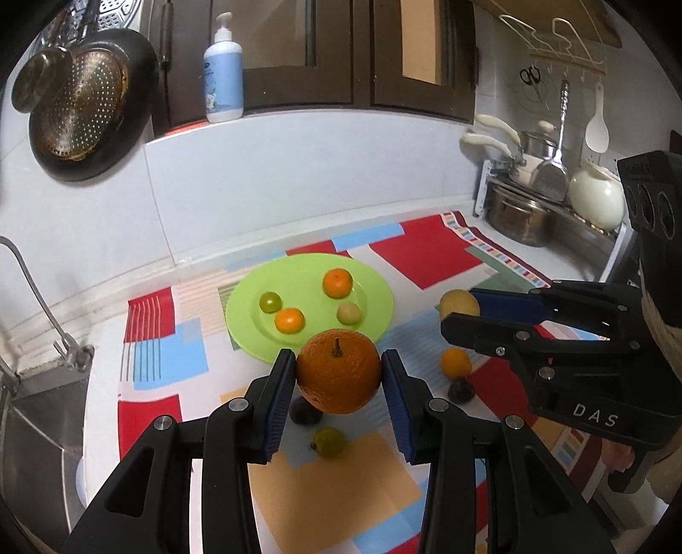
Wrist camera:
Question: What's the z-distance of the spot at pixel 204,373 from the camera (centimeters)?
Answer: 26.0 centimetres.

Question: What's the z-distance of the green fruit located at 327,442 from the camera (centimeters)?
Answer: 18.7 centimetres.

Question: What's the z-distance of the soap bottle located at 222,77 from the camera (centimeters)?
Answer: 24.6 centimetres.

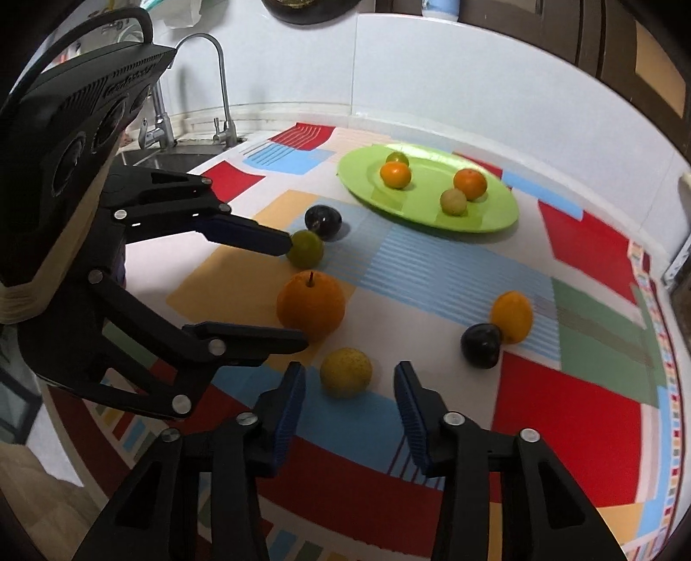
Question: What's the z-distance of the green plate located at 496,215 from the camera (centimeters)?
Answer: 23.9 centimetres.

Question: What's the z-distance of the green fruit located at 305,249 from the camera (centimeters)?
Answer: 18.2 centimetres.

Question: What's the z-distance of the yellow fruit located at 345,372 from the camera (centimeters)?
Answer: 12.3 centimetres.

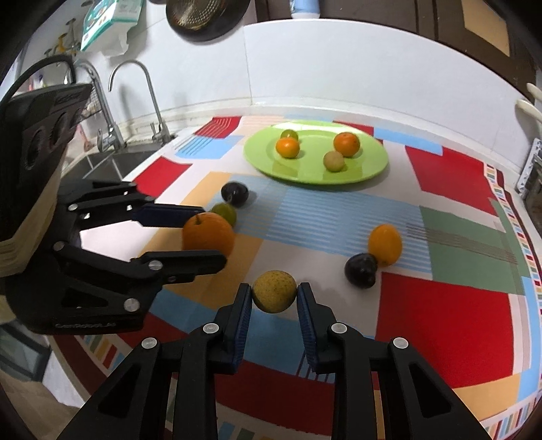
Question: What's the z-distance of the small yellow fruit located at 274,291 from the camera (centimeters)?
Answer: 10.9 centimetres.

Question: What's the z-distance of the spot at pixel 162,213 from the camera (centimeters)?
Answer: 13.4 centimetres.

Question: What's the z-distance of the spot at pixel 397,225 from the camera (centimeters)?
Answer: 19.4 centimetres.

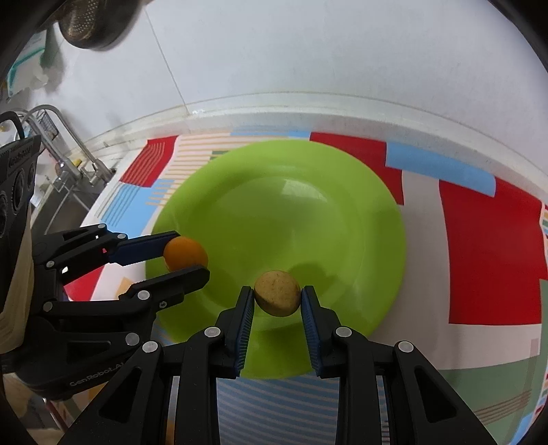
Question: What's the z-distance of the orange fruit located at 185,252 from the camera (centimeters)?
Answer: 13.4 centimetres.

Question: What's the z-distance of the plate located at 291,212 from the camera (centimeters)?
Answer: 17.8 centimetres.

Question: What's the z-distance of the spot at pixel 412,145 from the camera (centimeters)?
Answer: 18.1 centimetres.

